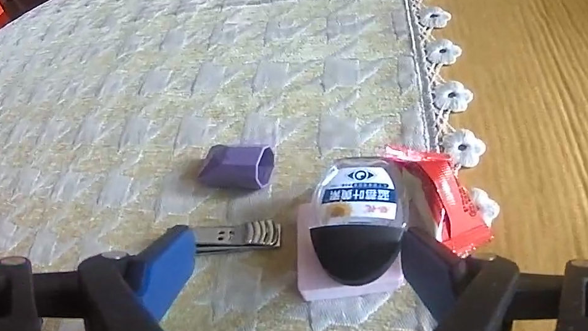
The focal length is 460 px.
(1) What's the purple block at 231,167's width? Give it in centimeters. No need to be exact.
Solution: Approximately 2 centimeters
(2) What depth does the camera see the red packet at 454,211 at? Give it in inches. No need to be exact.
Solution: Approximately 7 inches
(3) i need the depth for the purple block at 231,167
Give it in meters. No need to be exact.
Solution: Approximately 0.22 meters
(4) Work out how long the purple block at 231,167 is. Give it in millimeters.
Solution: Approximately 36 millimeters
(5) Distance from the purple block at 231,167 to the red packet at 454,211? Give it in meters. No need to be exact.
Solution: Approximately 0.11 meters
